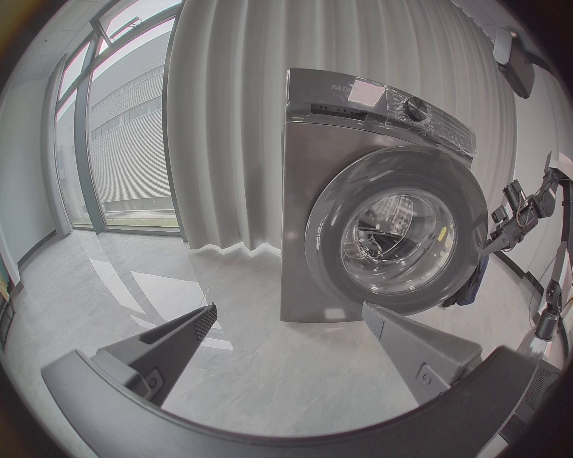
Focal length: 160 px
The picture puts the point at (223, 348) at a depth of 50 cm.
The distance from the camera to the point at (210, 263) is 95 cm.
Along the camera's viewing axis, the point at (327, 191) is 31 cm out.
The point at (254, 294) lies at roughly 76 cm from the camera.
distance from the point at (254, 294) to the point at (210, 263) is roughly 39 cm
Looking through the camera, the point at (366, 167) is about 29 cm away.
